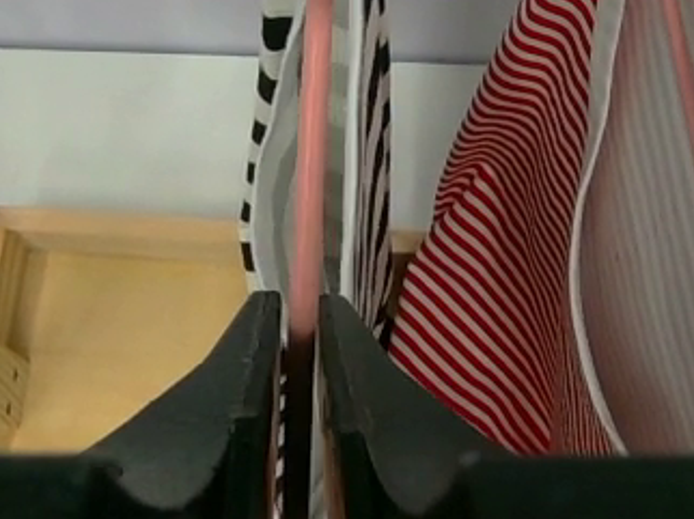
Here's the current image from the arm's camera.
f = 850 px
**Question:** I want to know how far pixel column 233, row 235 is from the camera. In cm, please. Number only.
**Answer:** 55.4

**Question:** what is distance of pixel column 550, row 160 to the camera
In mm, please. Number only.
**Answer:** 361

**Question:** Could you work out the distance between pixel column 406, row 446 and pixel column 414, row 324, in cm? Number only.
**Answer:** 38.5

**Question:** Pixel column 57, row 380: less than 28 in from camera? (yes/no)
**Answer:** yes

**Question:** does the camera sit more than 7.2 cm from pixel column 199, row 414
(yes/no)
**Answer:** yes

